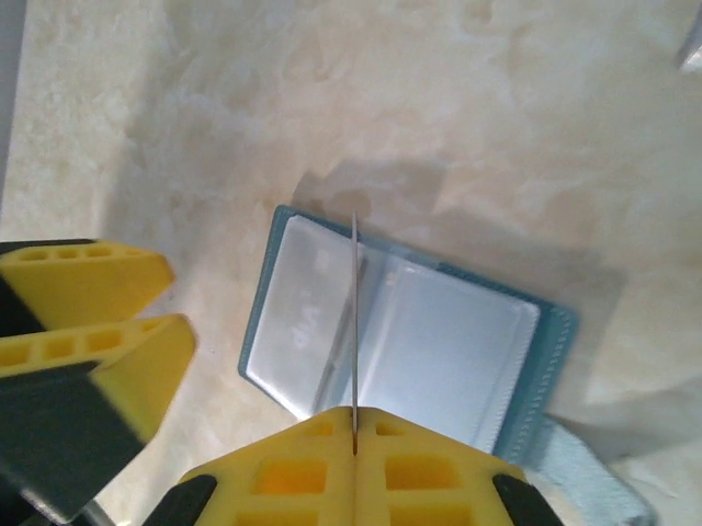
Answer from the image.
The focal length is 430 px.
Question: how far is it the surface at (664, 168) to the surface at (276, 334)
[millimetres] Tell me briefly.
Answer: My estimate is 182 millimeters.

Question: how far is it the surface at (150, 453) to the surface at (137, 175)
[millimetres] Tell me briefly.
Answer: My estimate is 211 millimeters.

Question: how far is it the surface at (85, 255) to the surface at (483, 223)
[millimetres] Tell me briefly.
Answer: My estimate is 169 millimeters.

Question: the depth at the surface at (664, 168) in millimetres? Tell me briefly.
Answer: Looks like 143 millimeters.

